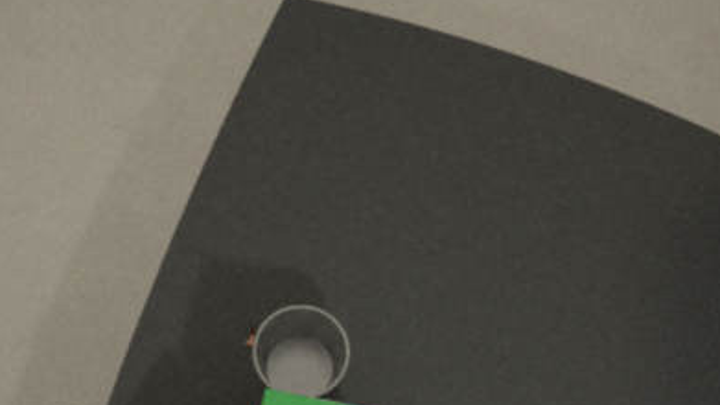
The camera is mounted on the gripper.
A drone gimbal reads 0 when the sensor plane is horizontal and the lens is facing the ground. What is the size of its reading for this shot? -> 29 deg
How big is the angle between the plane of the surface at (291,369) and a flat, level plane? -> 0 deg
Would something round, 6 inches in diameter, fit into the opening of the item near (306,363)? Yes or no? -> no
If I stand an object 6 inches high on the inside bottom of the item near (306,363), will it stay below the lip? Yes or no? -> no
